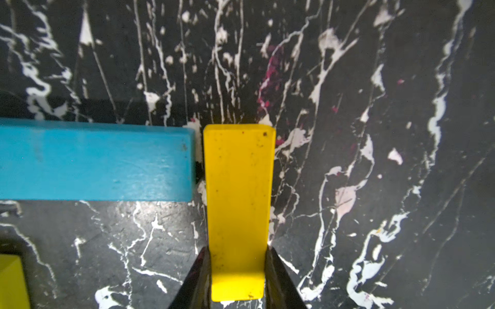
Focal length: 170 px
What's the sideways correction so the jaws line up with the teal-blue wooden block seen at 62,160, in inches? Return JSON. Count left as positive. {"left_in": 2.8}
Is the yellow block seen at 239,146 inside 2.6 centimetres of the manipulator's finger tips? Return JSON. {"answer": false}
